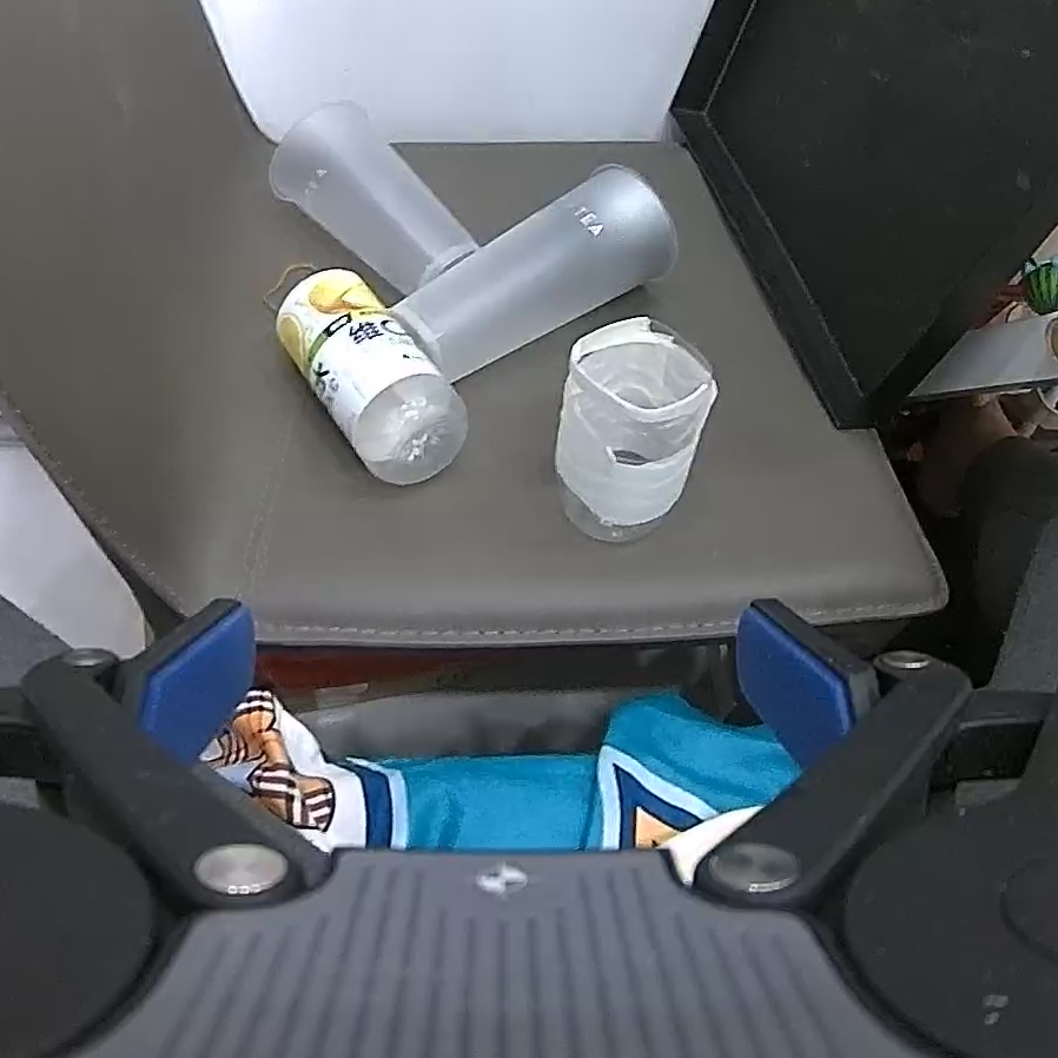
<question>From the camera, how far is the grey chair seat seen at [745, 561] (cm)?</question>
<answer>roughly 45.9 centimeters</answer>
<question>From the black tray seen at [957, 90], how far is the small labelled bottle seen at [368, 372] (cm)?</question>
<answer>roughly 38.6 centimeters</answer>
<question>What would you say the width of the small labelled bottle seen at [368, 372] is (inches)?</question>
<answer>roughly 2.4 inches</answer>
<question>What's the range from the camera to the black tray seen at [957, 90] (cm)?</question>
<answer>roughly 45.4 centimeters</answer>
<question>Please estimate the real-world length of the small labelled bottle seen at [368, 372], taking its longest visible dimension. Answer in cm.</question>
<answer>roughly 13.6 centimeters</answer>
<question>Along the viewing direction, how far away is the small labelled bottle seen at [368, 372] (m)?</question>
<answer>roughly 0.450 meters</answer>
